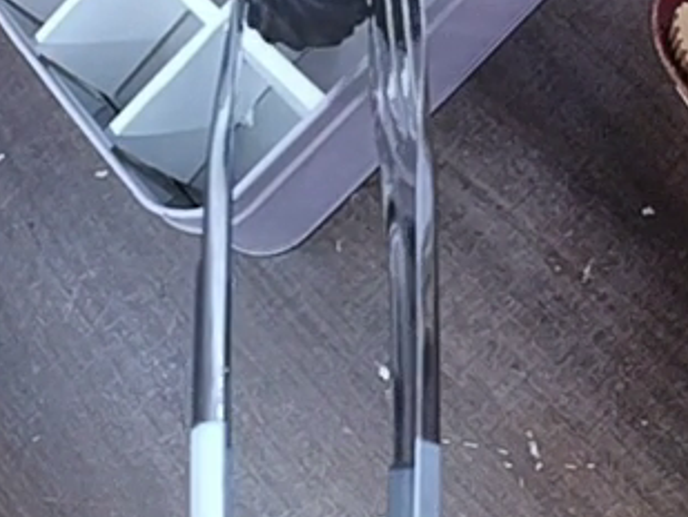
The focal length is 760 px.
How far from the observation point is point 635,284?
207mm

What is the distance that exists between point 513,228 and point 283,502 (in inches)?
4.25

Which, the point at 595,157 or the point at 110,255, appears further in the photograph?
the point at 110,255

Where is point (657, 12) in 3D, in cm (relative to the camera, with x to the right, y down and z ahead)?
(9.0, -6.7, 19.3)

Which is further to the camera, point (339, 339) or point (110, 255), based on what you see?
point (110, 255)

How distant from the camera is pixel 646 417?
201mm

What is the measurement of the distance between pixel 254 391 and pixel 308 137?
89mm

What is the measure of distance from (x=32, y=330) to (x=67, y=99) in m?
0.098

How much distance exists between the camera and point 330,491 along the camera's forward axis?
0.222 metres

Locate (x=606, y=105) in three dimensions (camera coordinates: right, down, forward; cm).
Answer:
(8.0, -4.5, 21.5)

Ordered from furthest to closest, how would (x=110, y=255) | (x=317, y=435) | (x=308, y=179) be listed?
(x=110, y=255), (x=317, y=435), (x=308, y=179)

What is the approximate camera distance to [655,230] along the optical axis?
0.680 ft

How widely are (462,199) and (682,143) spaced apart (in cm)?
6.9

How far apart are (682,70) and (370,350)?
123 millimetres

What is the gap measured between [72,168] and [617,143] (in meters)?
0.187

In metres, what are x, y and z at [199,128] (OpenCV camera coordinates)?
(-0.043, -0.039, 0.221)

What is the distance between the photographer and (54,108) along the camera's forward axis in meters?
0.269

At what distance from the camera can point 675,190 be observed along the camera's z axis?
207 millimetres

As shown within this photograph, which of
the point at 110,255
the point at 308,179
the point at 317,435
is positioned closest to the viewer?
the point at 308,179

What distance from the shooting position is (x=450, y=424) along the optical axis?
21.6 cm

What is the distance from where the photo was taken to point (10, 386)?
0.845 ft

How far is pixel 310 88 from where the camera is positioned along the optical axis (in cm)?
18.5
